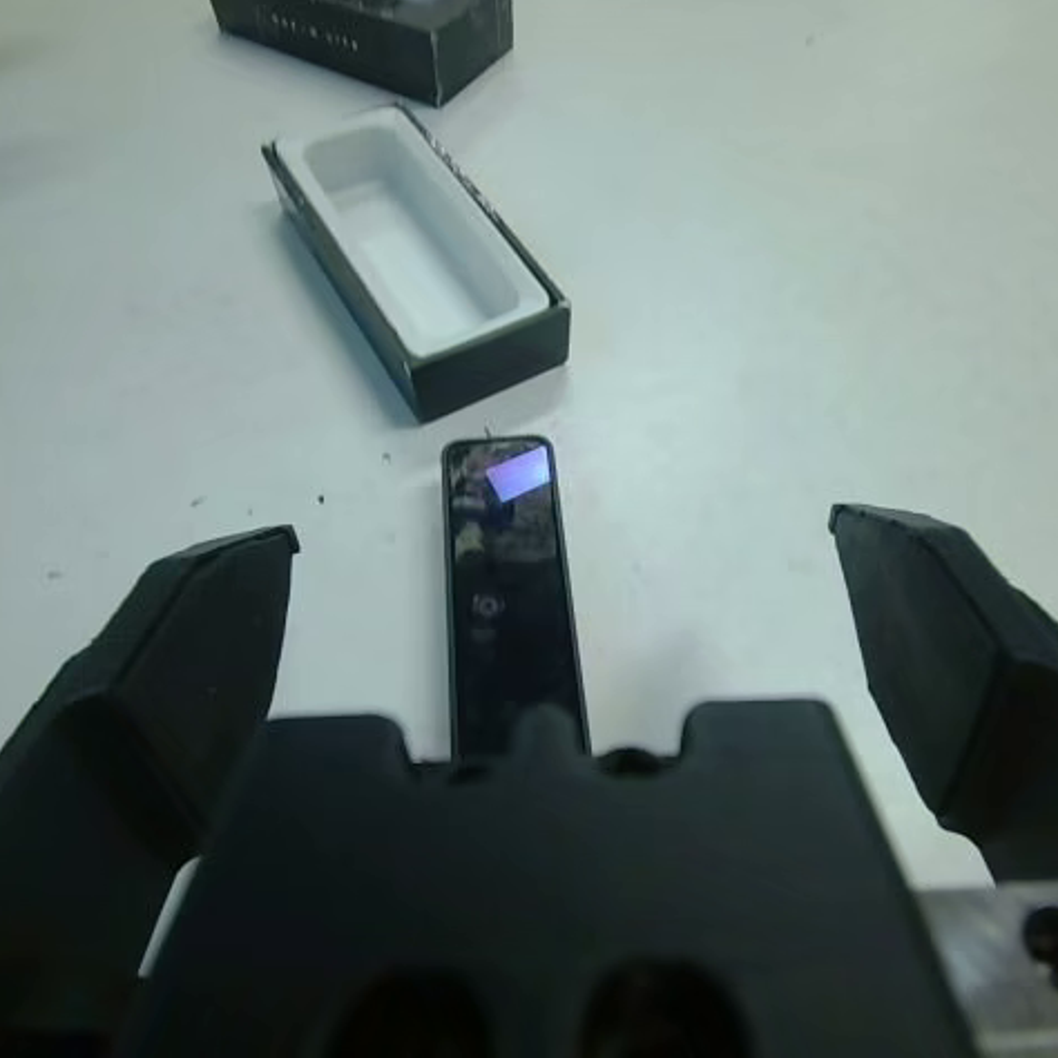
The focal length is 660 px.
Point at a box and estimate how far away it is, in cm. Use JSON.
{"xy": [420, 43], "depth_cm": 23.1}
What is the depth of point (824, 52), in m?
0.272
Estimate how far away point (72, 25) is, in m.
0.272
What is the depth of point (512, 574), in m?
0.155
